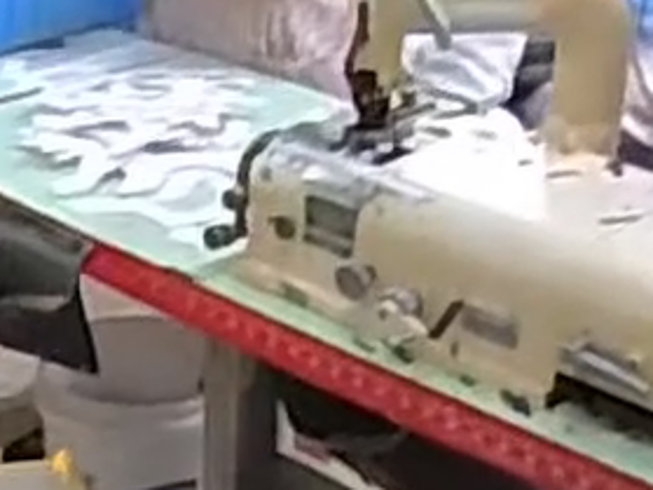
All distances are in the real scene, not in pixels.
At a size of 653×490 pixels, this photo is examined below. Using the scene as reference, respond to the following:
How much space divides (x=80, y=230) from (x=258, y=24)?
0.521m

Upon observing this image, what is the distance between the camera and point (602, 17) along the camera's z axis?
1397mm

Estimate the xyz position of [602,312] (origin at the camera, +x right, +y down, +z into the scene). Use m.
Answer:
(0.213, 0.052, 1.238)

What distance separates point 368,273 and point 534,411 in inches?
7.34

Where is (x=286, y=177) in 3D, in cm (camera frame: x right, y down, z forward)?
(-3.5, -6.0, 140.4)

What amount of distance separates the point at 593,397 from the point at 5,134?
755mm

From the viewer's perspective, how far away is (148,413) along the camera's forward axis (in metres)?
2.111

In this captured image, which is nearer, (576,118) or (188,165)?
(576,118)

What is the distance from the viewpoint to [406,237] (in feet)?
4.374

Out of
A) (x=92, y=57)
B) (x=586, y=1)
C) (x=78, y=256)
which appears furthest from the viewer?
(x=92, y=57)

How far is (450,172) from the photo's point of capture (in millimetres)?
1387

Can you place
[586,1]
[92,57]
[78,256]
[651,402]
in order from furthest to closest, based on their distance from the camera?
[92,57] > [78,256] > [586,1] > [651,402]

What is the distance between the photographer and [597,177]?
1.363 metres

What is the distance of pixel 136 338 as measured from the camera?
6.834ft

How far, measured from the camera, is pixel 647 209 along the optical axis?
1.296 meters

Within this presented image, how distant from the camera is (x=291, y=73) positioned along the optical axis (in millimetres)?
1982

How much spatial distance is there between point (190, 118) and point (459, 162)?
431 mm

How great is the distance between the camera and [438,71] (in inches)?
89.28

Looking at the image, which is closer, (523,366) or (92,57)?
(523,366)

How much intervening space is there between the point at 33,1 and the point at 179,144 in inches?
15.92

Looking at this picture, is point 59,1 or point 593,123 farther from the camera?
point 59,1

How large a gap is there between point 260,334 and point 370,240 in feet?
0.486

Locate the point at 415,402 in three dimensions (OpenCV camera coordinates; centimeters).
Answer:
(7.3, 13.0, 132.3)
